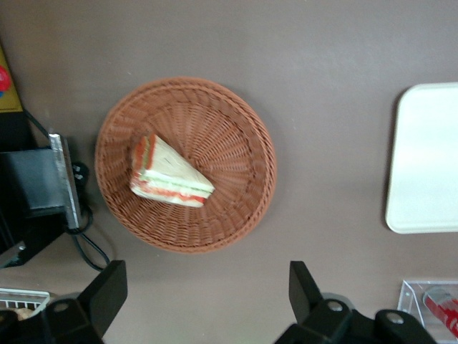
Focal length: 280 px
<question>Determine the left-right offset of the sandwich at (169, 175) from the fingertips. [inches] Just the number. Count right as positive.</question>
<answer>-2.9</answer>
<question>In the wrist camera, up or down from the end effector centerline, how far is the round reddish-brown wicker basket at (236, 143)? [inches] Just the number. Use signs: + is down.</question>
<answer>-2.1</answer>
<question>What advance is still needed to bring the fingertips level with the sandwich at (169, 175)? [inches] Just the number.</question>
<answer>9.4</answer>
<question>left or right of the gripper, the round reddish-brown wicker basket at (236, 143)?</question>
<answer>right</answer>
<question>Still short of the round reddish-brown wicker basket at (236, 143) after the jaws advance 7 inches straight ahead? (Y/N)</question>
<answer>Y</answer>
